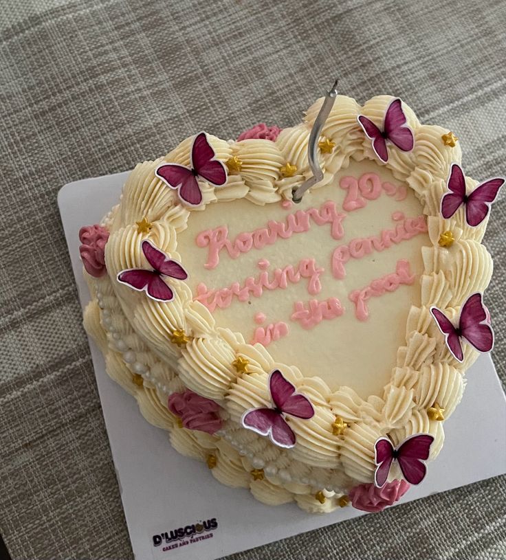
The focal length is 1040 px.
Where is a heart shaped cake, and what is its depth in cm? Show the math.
Position in the image: (300, 301)
Opposite edges: (128, 391), (502, 181)
Size in the image = sqrt((502 - 128)^2 + (391 - 181)^2) = 429 px
Actual size: about 21.9 cm
Depth = focal length * actual size / size in the image = 1040 * 21.9 / 429 = 53.1 cm
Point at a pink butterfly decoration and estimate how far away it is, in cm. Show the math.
Position in the image: (278, 411)
Opposite edges: (267, 435), (292, 385)
Size in the image = sqrt((292 - 267)^2 + (435 - 385)^2) = 56 px
Actual size: about 2.7 cm
Depth = focal length * actual size / size in the image = 1040 * 2.7 / 56 = 50.1 cm
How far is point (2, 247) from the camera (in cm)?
64.6
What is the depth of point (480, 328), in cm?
50.9
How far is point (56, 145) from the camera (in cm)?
66.7
